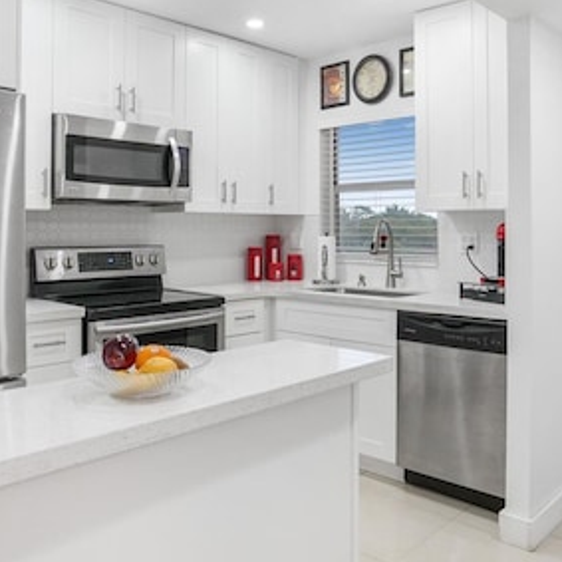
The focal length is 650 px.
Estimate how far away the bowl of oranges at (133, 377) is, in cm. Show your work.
Endpoints: (74, 368), (211, 361)
Actual span ≈ 26.2 cm
Apparent span = √((211 - 74)² + (368 - 361)²) = 137 px
Depth = focal length · actual span / apparent span = 650 · 26.2 / 137 = 124.3 cm
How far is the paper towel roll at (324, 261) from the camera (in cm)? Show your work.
Endpoints: (325, 234), (325, 283)
Actual span ≈ 32.6 cm
Apparent span = 283 - 234 = 49 px
Depth = focal length · actual span / apparent span = 650 · 32.6 / 49 = 432.4 cm
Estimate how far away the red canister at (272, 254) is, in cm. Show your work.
Endpoints: (273, 233), (274, 281)
Actual span ≈ 34.0 cm
Apparent span = √((274 - 273)² + (281 - 233)²) = 48 px
Depth = focal length · actual span / apparent span = 650 · 34.0 / 48 = 460.4 cm
